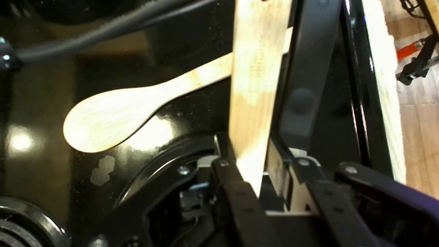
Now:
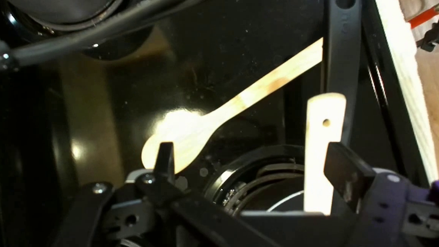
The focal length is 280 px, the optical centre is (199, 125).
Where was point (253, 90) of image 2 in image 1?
[213, 67]
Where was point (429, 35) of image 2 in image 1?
[408, 68]
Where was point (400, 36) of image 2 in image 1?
[382, 48]
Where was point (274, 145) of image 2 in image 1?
hidden
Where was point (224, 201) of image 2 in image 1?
hidden
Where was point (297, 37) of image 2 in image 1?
hidden
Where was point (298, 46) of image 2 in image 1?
hidden
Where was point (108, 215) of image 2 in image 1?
on the gripper
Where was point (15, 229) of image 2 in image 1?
out of view
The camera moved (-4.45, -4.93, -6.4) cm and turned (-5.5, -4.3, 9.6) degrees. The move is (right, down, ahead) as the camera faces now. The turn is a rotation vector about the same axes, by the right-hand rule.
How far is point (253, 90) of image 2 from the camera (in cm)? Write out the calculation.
Same point in image 1: (213, 67)
Lens distortion: small
Corrected for the turn = (213, 67) rotated by (5.5, 4.3, -9.6) degrees = (222, 35)
Disparity in y = 35 − 90 = -55 px
Pixels from centre = 35 − 125 = -90 px
Depth = (focal length × move down − pixels from centre × move ahead) ÷ disparity = (280 × (-4.93) − (-90) × (-6.4)) ÷ (-55) = (-1380.4 − 576) ÷ (-55) = -1956.4 ÷ (-55) = 35.6 cm
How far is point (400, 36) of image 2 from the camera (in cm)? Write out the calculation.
Same point in image 1: (382, 48)
Lens distortion: small
Corrected for the turn = (382, 48) rotated by (5.5, 4.3, -9.6) degrees = (402, -21)
Disparity in y = -21 − 36 = -57 px
Pixels from centre = -21 − 125 = -146 px
Depth = (focal length × move down − pixels from centre × move ahead) ÷ disparity = (280 × (-4.93) − (-146) × (-6.4)) ÷ (-57) = (-1380.4 − 934.4) ÷ (-57) = -2314.8 ÷ (-57) = 40.6 cm
